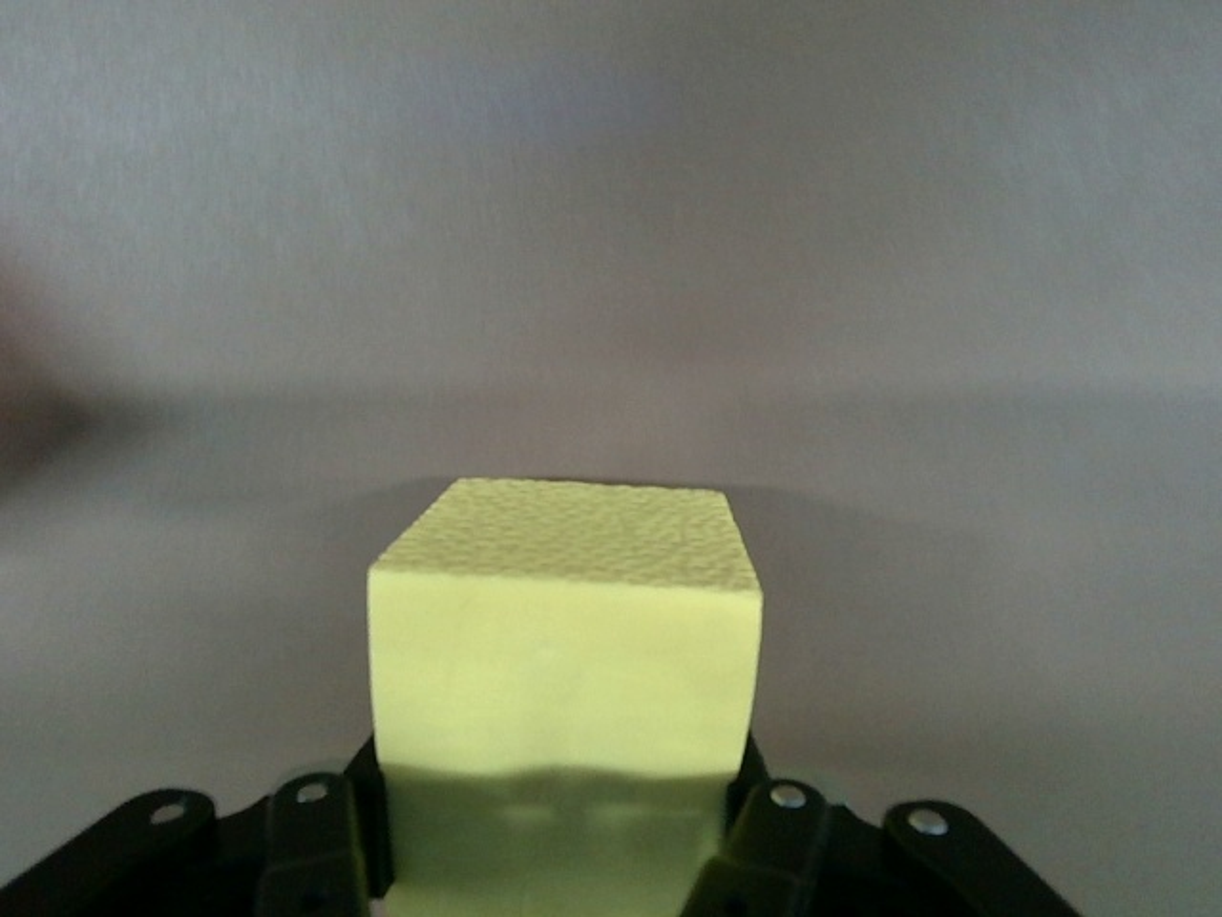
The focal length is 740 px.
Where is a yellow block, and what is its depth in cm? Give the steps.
Position in the image: (566, 629)
Opposite edges: (373, 698), (751, 698)
Span in pixels = 751 - 373 = 378 px
Physical span: about 5.8 cm
Distance from the camera = focal length * physical span / span in pixels = 740 * 5.8 / 378 = 11.4 cm
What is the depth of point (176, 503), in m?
0.185
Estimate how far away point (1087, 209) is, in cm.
16.8
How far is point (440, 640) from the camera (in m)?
0.110
